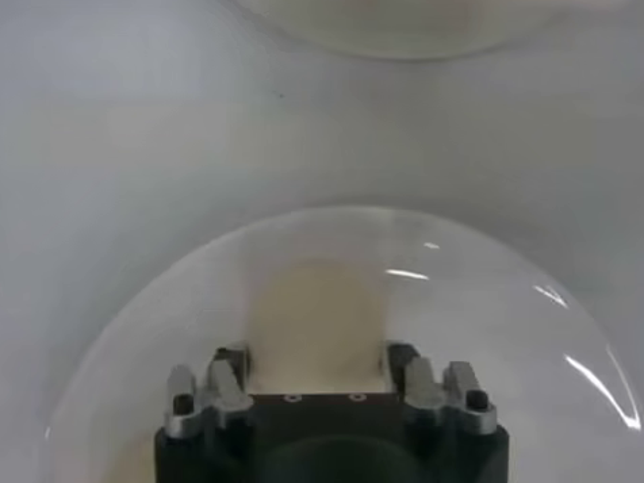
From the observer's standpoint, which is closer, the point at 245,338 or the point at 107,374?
the point at 107,374

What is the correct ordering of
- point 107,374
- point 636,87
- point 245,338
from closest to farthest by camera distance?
point 107,374, point 245,338, point 636,87

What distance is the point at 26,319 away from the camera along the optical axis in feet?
0.738

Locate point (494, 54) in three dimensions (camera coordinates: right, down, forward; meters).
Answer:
(0.097, -0.106, 0.260)

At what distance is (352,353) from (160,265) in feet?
0.377

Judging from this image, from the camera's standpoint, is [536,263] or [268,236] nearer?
[268,236]

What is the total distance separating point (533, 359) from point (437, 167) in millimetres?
115

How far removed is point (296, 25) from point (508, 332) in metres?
0.202

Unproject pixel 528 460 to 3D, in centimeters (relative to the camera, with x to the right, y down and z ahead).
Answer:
(11.1, 11.9, 24.4)

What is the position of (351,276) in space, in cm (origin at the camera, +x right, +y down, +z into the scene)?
(1.4, 1.8, 22.8)

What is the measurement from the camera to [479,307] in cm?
23.8

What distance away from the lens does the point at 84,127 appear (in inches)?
9.17

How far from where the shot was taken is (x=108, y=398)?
21.2 cm

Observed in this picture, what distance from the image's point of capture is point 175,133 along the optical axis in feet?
0.781

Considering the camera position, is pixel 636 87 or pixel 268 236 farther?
pixel 636 87

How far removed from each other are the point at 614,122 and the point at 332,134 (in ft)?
0.539

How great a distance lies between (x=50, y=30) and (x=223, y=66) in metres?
0.096

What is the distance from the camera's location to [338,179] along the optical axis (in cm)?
24.7

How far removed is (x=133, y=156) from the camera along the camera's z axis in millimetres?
235

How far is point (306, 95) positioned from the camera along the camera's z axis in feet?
0.811

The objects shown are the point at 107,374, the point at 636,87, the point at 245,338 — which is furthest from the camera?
the point at 636,87

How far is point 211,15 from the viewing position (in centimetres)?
24.3

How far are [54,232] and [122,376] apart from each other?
0.086 meters
